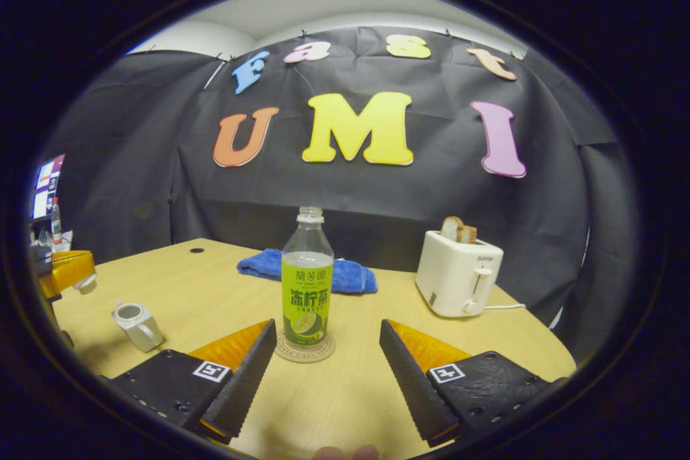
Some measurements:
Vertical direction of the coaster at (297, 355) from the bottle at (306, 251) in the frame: down
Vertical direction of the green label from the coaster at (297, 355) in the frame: up
